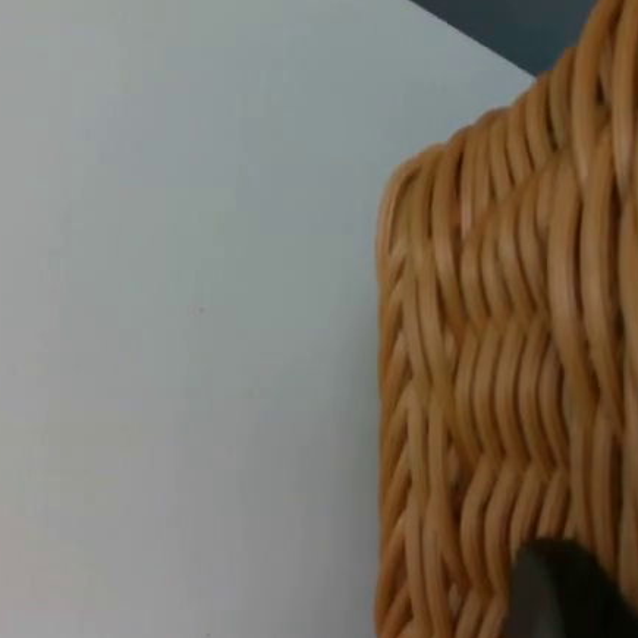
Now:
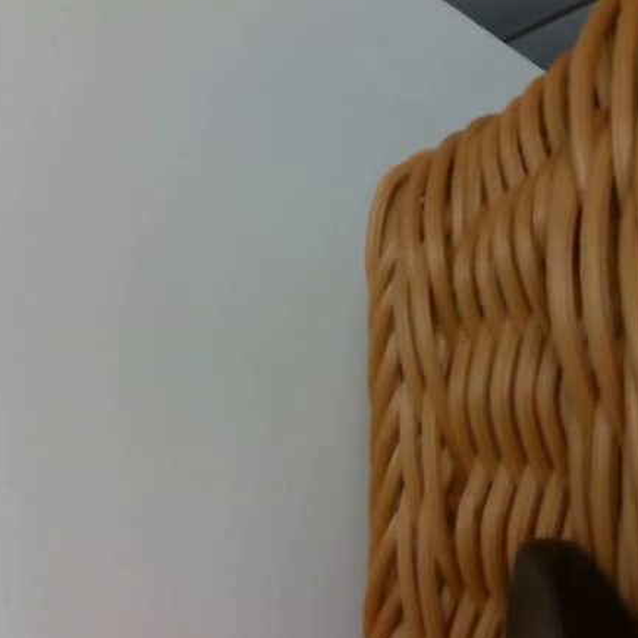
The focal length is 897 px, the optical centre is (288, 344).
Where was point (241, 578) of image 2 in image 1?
[47, 446]
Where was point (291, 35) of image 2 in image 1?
out of view
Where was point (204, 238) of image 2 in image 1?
out of view
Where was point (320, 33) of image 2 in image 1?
out of view
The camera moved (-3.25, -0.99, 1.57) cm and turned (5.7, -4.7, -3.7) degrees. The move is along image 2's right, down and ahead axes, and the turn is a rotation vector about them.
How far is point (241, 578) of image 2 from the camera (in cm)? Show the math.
Match in image 1: (47, 446)
Lens distortion: small
Corrected for the turn = (47, 446) rotated by (-5.7, 4.7, 3.7) degrees = (112, 521)
Shift in x = 112 - 241 = -129 px
Pixels from centre = 112 - 288 = -176 px
Depth = (focal length * move right - pixels from centre * move ahead) / shift = (897 * (-3.25) - (-176) * 1.57) / (-129) = (-2915.25 - (-276.32)) / (-129) = -2638.93 / (-129) = 20.5 cm
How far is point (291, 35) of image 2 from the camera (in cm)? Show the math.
Match in image 1: out of view, so can't triangulate
Estimated depth ~ 24.3 cm
